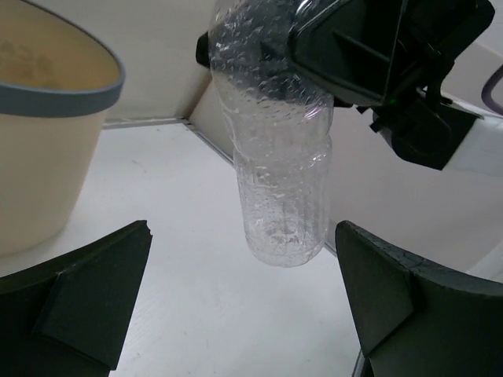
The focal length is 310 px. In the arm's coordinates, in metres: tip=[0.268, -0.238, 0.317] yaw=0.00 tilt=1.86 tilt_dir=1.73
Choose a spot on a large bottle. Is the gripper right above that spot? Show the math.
Large bottle: at (277, 111)
Where the gripper would land: below the image
Error right in the image ≈ -0.004 m
Error up in the image ≈ 0.037 m
Image right, in the arm's axes = (cos(yaw), sin(yaw)) = (cos(0.00), sin(0.00)) = (1.000, 0.000)
Image up, in the arm's axes = (-sin(yaw), cos(yaw)) = (0.000, 1.000)
Move = error right * image right + error up * image up = -0.004 * (1.000, 0.000) + 0.037 * (0.000, 1.000) = (-0.004, 0.037) m
New position = tip + move = (0.268, -0.238) + (-0.004, 0.037) = (0.264, -0.201) m
Distance to move = sqrt((-0.004)^2 + 0.037^2) = 0.037 m
Lined up (within 0.02 m)? 0.037 >= 0.02, so no
